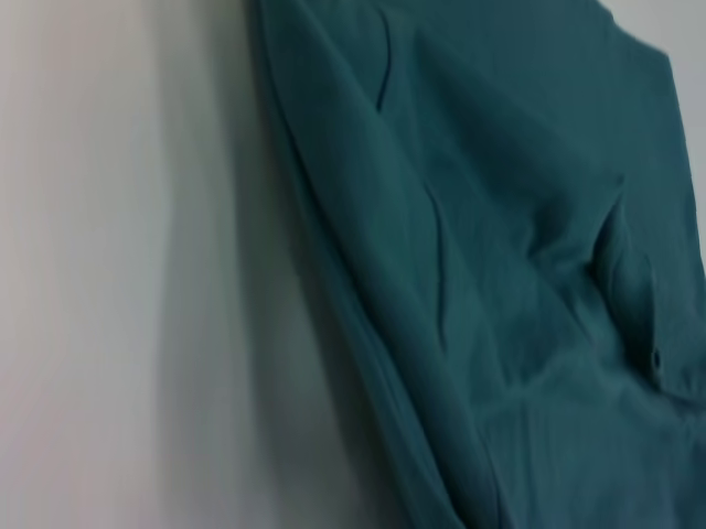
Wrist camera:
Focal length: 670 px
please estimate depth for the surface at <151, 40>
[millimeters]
210 mm
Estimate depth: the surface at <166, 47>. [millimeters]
214 mm
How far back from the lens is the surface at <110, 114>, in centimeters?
19.5 cm
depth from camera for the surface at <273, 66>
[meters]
0.247 m
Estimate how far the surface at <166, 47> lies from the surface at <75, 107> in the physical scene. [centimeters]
4.1 cm
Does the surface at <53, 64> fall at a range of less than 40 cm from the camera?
yes
